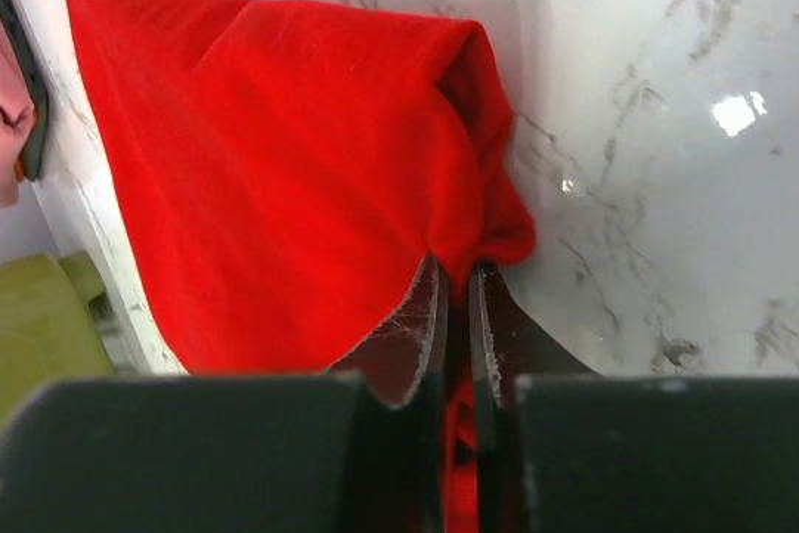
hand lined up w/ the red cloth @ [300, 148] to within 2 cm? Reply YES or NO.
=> NO
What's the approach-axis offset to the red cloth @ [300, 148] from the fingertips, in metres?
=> Something like 0.035 m.
